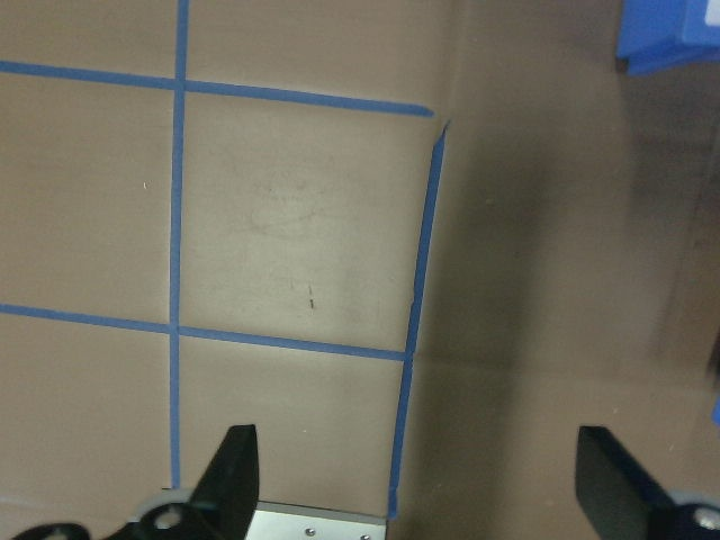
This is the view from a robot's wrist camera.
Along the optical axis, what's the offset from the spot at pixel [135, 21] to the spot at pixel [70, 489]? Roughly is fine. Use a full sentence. Along the optical axis, the spot at pixel [70, 489] is offset behind the spot at pixel [135, 21] by 13 centimeters.
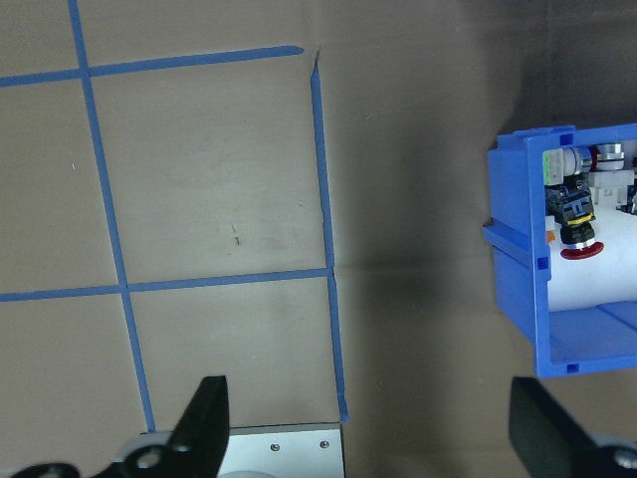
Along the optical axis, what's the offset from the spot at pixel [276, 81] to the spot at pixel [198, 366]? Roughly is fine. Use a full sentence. Along the optical axis, the spot at pixel [198, 366] is offset behind the spot at pixel [276, 81] by 7 centimeters.
